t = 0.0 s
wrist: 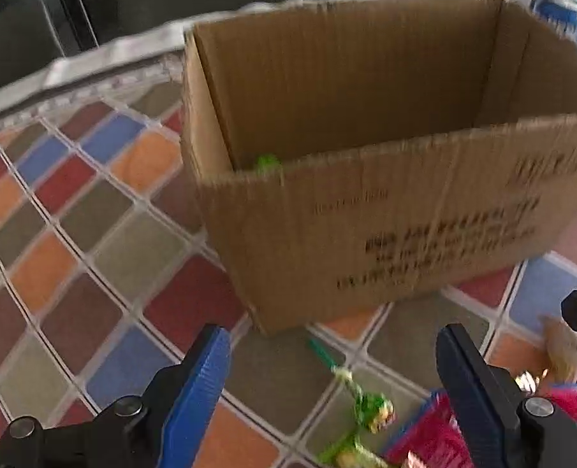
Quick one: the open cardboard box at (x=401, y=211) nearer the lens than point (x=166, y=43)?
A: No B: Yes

B

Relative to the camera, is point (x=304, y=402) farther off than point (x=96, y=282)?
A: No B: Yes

A

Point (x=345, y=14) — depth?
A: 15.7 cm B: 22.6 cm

B

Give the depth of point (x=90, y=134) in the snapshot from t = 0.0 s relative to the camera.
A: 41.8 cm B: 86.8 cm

A

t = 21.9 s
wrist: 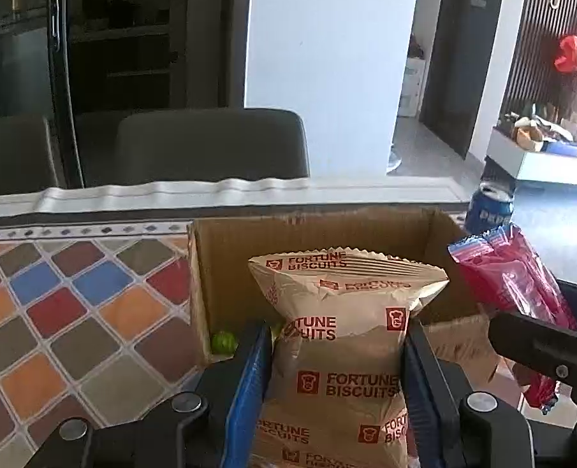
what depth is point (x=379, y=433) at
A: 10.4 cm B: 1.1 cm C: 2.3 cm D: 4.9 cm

A

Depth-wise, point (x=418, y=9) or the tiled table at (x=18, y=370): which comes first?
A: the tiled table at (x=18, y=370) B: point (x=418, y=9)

A

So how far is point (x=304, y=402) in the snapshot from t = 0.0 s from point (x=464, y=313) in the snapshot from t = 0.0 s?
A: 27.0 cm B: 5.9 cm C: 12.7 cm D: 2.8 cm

C

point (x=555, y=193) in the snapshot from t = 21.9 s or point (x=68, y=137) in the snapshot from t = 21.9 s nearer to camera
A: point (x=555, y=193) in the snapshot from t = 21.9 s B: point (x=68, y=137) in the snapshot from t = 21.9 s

B

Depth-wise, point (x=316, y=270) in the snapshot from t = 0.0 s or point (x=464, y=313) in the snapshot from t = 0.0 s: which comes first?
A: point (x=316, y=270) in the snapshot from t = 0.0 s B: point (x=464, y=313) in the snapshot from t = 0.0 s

A

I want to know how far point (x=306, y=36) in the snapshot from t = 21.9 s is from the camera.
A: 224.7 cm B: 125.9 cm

B

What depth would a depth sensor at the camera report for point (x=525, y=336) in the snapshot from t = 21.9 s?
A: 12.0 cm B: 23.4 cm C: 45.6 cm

A

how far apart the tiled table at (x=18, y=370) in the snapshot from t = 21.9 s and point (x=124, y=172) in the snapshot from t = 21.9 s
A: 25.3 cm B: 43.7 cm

B

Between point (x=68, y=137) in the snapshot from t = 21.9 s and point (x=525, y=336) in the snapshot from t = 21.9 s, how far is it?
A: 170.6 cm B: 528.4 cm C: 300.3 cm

A

